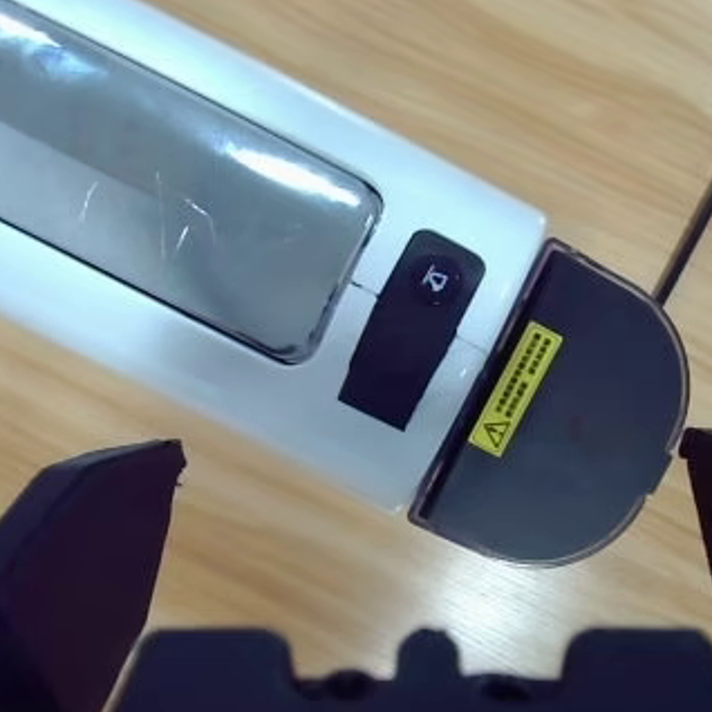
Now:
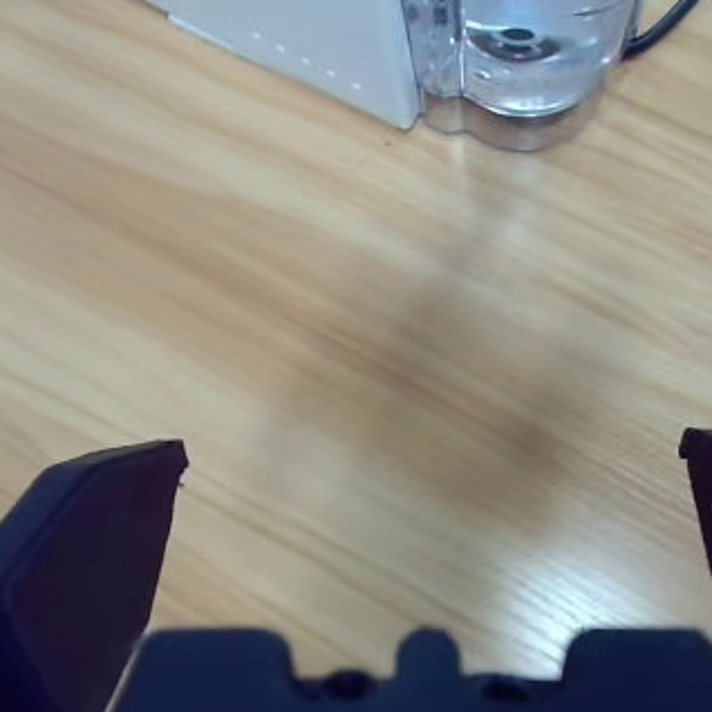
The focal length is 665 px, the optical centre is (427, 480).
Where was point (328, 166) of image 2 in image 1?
[340, 506]
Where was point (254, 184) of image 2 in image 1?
[285, 519]
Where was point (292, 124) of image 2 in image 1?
[311, 473]
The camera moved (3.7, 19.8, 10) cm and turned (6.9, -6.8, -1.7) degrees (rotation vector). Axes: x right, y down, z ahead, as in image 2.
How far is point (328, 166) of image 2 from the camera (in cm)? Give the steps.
In image 1: (340, 506)
Lens distortion: small
Without the rotation = (340, 506) rotated by (-6.9, 6.8, 1.7) degrees = (417, 585)
Parallax in y = 585 - 166 = 419 px
Pixels from centre = 585 - 480 = 105 px
Depth = (focal length · move down - pixels from centre · move ahead) / parallax = (665 · 19.8 - 105 · 10) / 419 = (13167 - 1050) / 419 = 12117 / 419 = 28.9 cm
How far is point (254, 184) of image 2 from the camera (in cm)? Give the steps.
In image 1: (285, 519)
Lens distortion: small
Without the rotation = (285, 519) rotated by (-6.9, 6.8, 1.7) degrees = (362, 596)
Parallax in y = 596 - 184 = 412 px
Pixels from centre = 596 - 480 = 116 px
Depth = (focal length · move down - pixels from centre · move ahead) / parallax = (665 · 19.8 - 116 · 10) / 412 = (13167 - 1160) / 412 = 12007 / 412 = 29.1 cm
